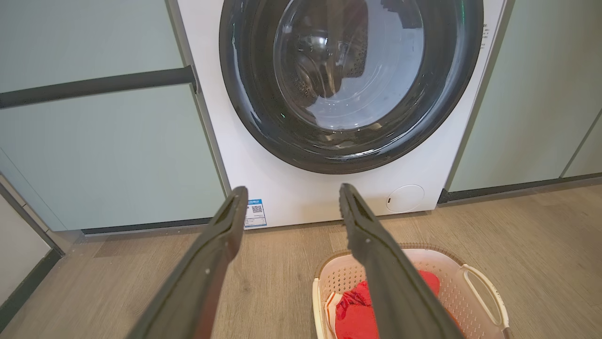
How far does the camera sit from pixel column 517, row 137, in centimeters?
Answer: 61.2 cm
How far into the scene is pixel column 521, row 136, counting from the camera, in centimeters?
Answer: 61.2 cm
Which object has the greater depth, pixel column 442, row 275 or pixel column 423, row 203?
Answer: pixel column 423, row 203
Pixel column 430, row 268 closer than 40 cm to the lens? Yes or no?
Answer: no
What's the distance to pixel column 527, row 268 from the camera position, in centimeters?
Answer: 56.0 cm
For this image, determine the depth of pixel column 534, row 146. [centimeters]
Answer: 63.6 cm
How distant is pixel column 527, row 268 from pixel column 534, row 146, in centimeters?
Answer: 34.1 cm
